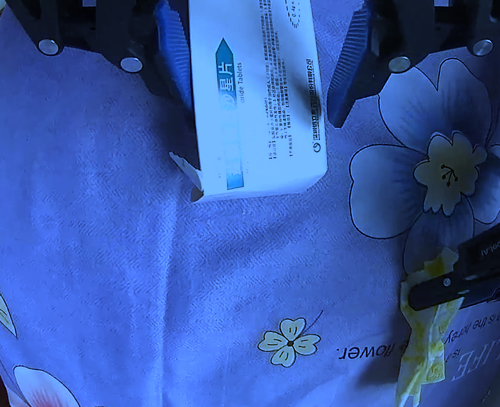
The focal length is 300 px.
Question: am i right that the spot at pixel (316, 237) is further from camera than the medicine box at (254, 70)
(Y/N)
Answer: Y.

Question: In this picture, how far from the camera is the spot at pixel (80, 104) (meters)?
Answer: 0.136 m.

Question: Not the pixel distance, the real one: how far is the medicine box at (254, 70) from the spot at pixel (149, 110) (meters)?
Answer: 0.064 m.

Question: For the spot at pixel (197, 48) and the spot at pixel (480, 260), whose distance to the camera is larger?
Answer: The spot at pixel (480, 260).

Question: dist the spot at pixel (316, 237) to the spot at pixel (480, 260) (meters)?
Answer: 0.100 m.

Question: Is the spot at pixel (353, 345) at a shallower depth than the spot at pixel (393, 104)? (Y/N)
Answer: N.

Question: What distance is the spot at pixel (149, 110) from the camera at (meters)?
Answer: 0.142 m.

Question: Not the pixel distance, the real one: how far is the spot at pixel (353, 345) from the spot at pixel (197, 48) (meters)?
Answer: 0.207 m.

